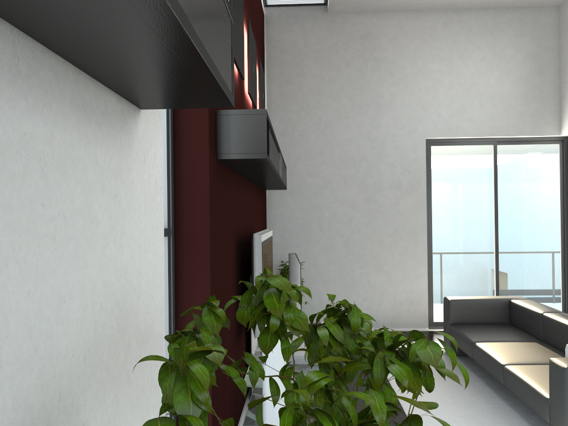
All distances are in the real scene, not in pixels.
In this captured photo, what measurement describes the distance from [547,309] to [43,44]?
5.18 meters

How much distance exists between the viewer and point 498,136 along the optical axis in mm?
6863

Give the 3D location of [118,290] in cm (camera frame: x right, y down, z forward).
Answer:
(-46, 22, 138)

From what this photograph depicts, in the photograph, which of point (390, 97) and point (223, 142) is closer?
point (223, 142)

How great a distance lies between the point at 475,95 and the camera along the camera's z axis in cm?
688

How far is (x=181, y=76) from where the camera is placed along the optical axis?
1.22 m

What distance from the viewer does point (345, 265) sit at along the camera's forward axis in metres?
6.93

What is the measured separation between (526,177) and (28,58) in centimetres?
720

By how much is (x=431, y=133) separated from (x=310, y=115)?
1.72 meters

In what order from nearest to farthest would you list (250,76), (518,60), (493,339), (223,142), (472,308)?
(223,142), (250,76), (493,339), (472,308), (518,60)

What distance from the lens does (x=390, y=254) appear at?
6913 mm

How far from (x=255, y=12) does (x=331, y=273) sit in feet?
11.7

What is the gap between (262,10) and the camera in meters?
6.73

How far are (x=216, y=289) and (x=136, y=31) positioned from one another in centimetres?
214

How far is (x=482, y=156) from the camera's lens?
22.9 ft

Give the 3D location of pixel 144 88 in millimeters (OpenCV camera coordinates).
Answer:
(-378, -337, 1332)

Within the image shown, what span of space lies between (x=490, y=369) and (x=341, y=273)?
9.33ft

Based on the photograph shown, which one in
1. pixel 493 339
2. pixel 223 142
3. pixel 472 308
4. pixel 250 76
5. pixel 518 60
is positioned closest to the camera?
pixel 223 142

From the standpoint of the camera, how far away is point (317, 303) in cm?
695

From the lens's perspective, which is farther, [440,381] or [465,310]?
[465,310]

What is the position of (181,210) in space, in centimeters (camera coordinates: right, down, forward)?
(-57, -1, 275)

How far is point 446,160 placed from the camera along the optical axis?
6.99 m
